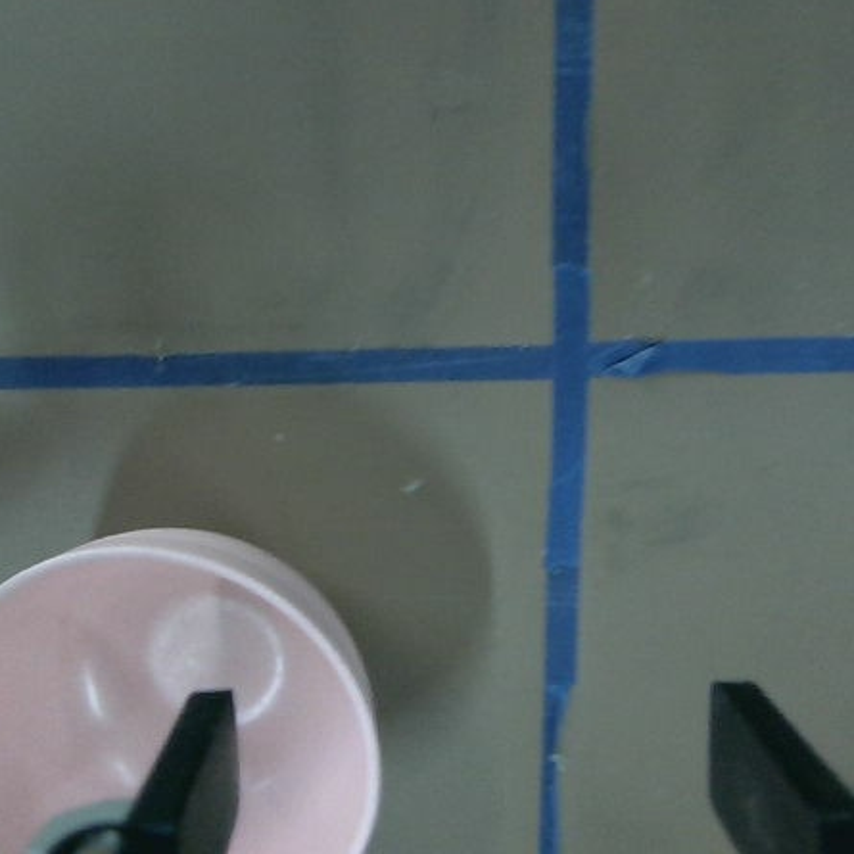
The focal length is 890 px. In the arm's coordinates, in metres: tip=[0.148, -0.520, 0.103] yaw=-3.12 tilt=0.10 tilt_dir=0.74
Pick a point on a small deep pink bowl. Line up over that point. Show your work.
Small deep pink bowl: at (64, 680)
Where the gripper would land: (471, 533)
Gap right in the image: about -0.123 m
Gap up in the image: about -0.042 m
Image right, in the arm's axes = (cos(yaw), sin(yaw)) = (cos(-3.12), sin(-3.12)) = (-1.000, -0.022)
Image up, in the arm's axes = (-sin(yaw), cos(yaw)) = (0.022, -1.000)
Move = gap right * image right + gap up * image up = -0.123 * (-1.000, -0.022) + (-0.042) * (0.022, -1.000) = (0.122, 0.045) m
Goal = tip + move = (0.148, -0.520) + (0.122, 0.045) = (0.270, -0.475) m
Distance to move = sqrt(0.122^2 + 0.045^2) = 0.130 m
Lined up already (within 0.02 m)? 0.130 >= 0.02, so no
